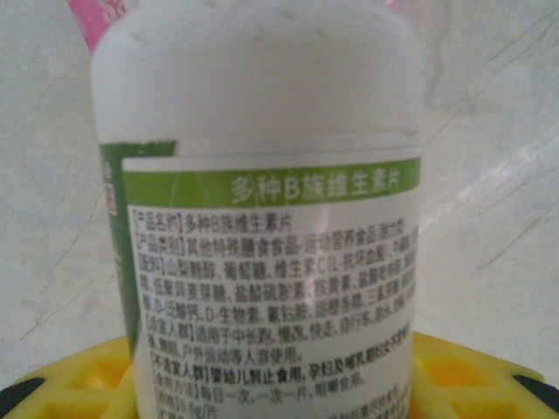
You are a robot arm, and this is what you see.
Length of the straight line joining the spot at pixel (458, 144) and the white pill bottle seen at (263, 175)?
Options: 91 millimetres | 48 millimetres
91 millimetres

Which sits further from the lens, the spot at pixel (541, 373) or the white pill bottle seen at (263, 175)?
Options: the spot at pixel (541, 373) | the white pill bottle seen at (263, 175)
the spot at pixel (541, 373)

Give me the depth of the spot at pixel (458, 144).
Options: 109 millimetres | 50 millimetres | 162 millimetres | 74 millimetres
109 millimetres

